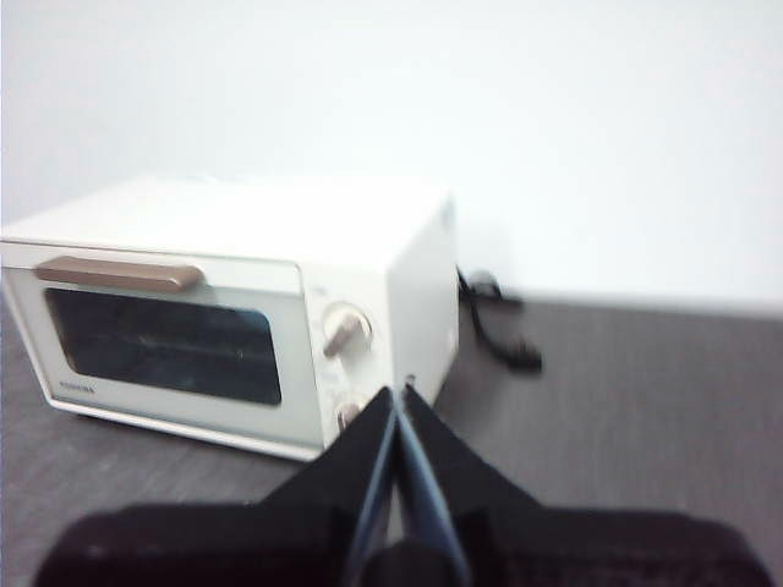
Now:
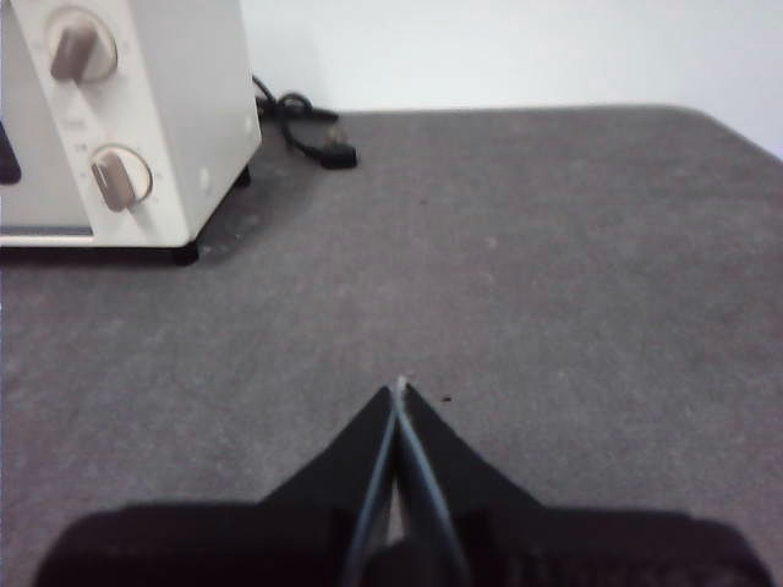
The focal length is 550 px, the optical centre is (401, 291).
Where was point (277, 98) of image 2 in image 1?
[470, 285]
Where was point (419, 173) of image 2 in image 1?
[603, 388]
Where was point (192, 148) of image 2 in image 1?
hidden
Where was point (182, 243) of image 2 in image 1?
hidden
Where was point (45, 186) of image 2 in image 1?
[297, 412]
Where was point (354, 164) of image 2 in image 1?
[539, 370]
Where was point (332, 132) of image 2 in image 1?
[517, 324]
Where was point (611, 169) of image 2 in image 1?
out of view
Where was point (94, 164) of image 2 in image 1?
[339, 408]
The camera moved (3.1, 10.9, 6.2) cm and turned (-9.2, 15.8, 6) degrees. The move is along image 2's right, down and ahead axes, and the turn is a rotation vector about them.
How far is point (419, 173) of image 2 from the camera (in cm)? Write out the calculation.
In image 1: (603, 388)
Lens distortion: small
With the camera's turn undone = (603, 388) rotated by (9.2, -15.8, -6) degrees = (445, 283)
Shift in y = 283 - 173 = 110 px
Pixels from centre = 283 - 291 = -8 px
Depth = (focal length · move down - pixels from centre · move ahead) / shift = (550 · 10.9 - (-8) · 6.2) / 110 = (5995 - (-49.6)) / 110 = 6044.6 / 110 = 55.0 cm
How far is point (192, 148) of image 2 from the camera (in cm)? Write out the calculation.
In image 1: hidden, so can't triangulate
Depth ≈ 37.0 cm
